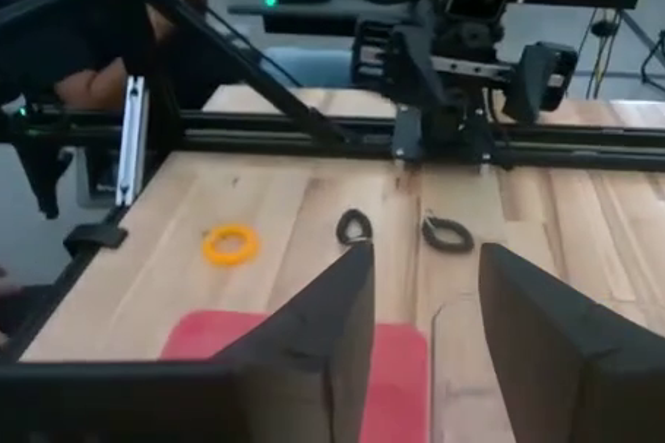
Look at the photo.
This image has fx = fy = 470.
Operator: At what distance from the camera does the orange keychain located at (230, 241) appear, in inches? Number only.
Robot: 19.8
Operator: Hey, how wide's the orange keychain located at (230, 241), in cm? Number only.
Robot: 6.0
